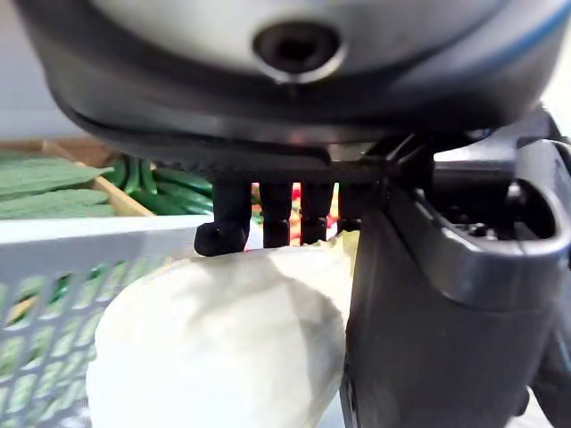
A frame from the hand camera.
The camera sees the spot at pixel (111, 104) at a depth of 4.8 cm.
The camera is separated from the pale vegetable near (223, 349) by 8.6 cm.
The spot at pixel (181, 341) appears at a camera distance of 8.6 cm.
